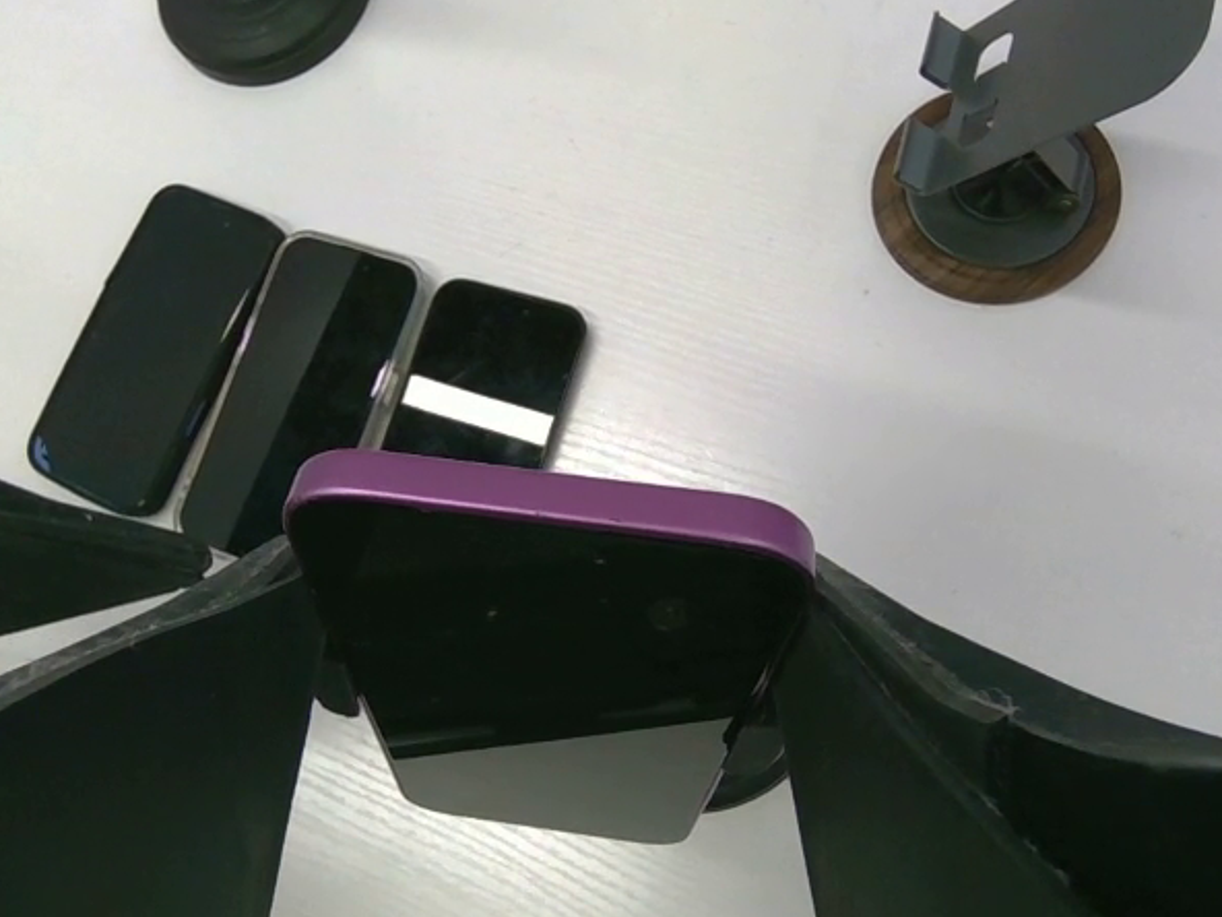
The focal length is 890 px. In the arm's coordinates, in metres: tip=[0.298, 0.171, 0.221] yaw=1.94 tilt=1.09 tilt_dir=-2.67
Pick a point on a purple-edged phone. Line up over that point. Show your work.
Purple-edged phone: at (564, 612)
Where the gripper would land: (546, 563)
Gap right in the image: about 0.007 m
Gap up in the image: about -0.009 m
Image right, in the arm's axes = (cos(yaw), sin(yaw)) = (cos(1.94), sin(1.94)) = (-0.361, 0.933)
Image up, in the arm's axes = (-sin(yaw), cos(yaw)) = (-0.933, -0.361)
Move = gap right * image right + gap up * image up = 0.007 * (-0.361, 0.933) + (-0.009) * (-0.933, -0.361) = (0.006, 0.010) m
New position = tip + move = (0.298, 0.171) + (0.006, 0.010) = (0.304, 0.181) m
Distance to move = sqrt(0.006^2 + 0.010^2) = 0.012 m
Lined up to begin with (within 0.02 m)? 0.012 < 0.02, so yes
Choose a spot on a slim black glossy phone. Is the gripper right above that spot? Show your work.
Slim black glossy phone: at (296, 412)
Where the gripper would land: (546, 563)
Gap right in the image: about -0.156 m
Gap up in the image: about 0.085 m
Image right, in the arm's axes = (cos(yaw), sin(yaw)) = (cos(1.94), sin(1.94)) = (-0.361, 0.933)
Image up, in the arm's axes = (-sin(yaw), cos(yaw)) = (-0.933, -0.361)
Move = gap right * image right + gap up * image up = -0.156 * (-0.361, 0.933) + 0.085 * (-0.933, -0.361) = (-0.023, -0.176) m
New position = tip + move = (0.298, 0.171) + (-0.023, -0.176) = (0.275, -0.005) m
Distance to move = sqrt((-0.023)^2 + (-0.176)^2) = 0.177 m
Lined up (within 0.02 m)? 0.177 >= 0.02, so no
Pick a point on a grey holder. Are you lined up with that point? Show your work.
Grey holder: at (1111, 25)
Where the gripper would land: (546, 563)
Gap right in the image: about 0.145 m
Gap up in the image: about 0.162 m
Image right, in the arm's axes = (cos(yaw), sin(yaw)) = (cos(1.94), sin(1.94)) = (-0.361, 0.933)
Image up, in the arm's axes = (-sin(yaw), cos(yaw)) = (-0.933, -0.361)
Move = gap right * image right + gap up * image up = 0.145 * (-0.361, 0.933) + 0.162 * (-0.933, -0.361) = (-0.203, 0.077) m
New position = tip + move = (0.298, 0.171) + (-0.203, 0.077) = (0.095, 0.248) m
Distance to move = sqrt((-0.203)^2 + 0.077^2) = 0.217 m
Lined up (within 0.02 m)? 0.217 >= 0.02, so no
